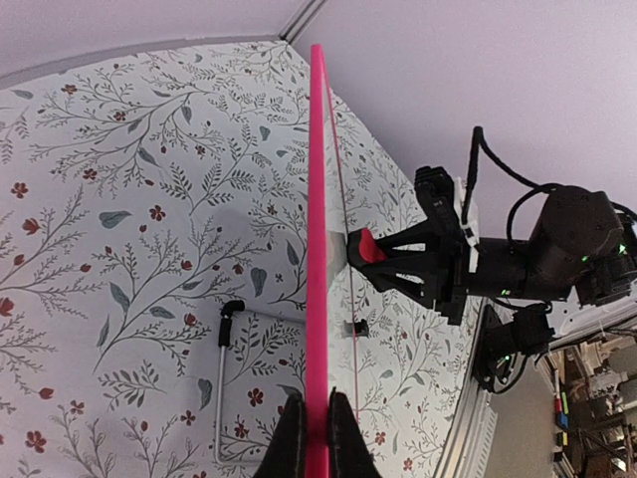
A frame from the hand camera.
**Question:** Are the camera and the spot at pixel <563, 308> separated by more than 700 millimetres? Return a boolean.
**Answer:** false

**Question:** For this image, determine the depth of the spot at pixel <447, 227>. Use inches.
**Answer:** Roughly 9.9 inches from the viewpoint.

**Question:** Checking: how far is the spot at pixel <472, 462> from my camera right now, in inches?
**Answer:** Looks like 16.3 inches.

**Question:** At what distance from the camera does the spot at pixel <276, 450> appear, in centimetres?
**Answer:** The spot at pixel <276, 450> sits about 6.3 centimetres away.

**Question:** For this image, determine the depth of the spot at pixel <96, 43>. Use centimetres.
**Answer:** 33.3 centimetres or so.

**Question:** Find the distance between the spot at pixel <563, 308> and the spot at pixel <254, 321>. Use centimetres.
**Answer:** Looks like 49.2 centimetres.

